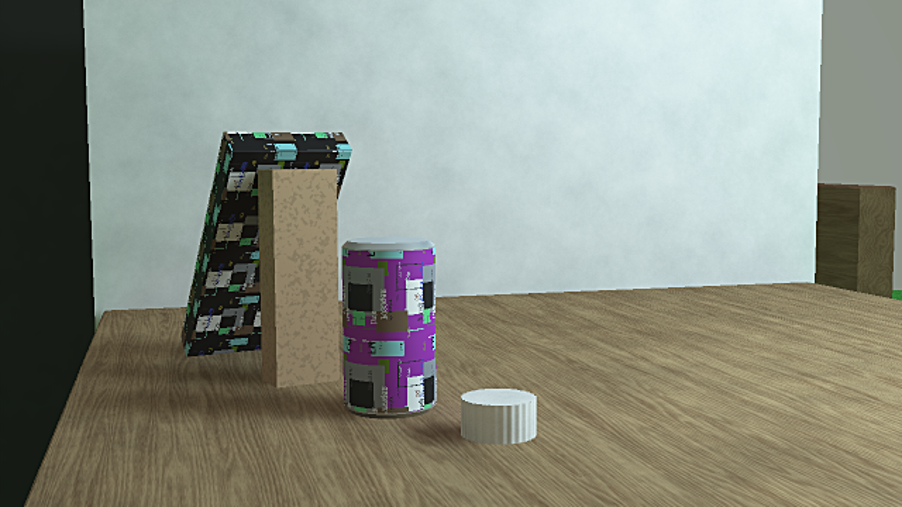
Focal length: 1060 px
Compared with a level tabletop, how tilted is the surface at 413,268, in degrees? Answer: 90°
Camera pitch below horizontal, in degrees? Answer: 5°
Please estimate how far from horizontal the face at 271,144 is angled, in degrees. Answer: 39°
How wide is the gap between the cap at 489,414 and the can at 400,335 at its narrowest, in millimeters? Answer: 45 mm
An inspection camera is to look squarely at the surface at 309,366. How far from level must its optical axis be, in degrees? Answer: 0°
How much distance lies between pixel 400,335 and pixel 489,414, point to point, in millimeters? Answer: 94 mm
